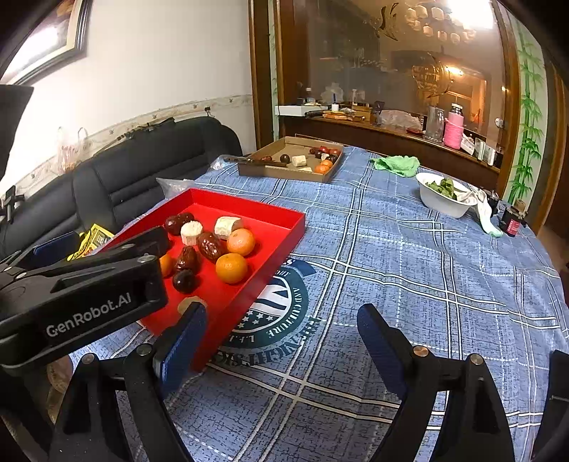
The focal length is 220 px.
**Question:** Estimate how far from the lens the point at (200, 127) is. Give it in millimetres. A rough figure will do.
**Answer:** 1114

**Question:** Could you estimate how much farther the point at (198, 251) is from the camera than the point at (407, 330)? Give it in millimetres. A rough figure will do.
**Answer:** 104

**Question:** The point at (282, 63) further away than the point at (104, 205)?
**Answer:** yes

